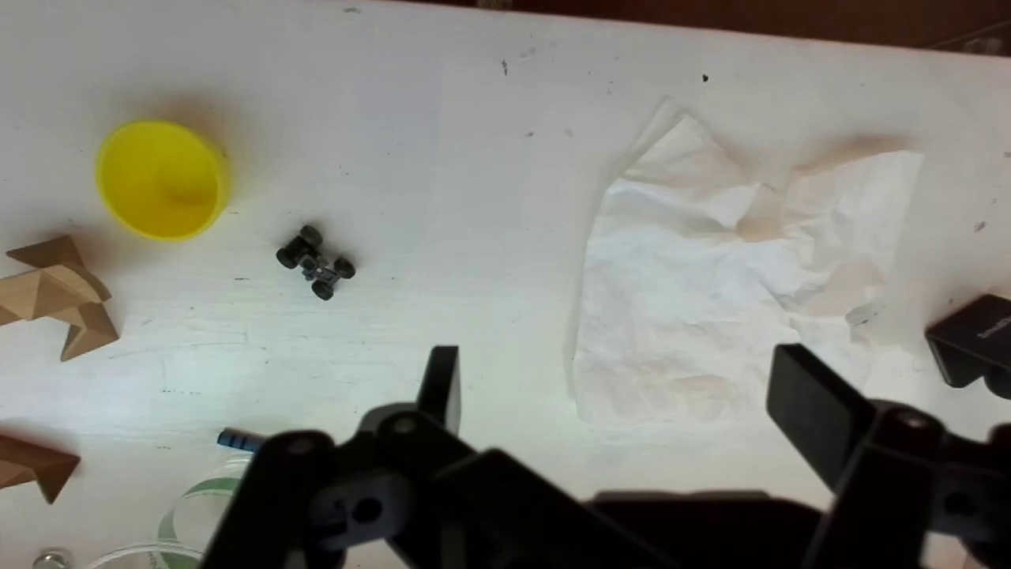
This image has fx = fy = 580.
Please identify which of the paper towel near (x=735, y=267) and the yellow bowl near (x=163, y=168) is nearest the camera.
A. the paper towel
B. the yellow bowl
B
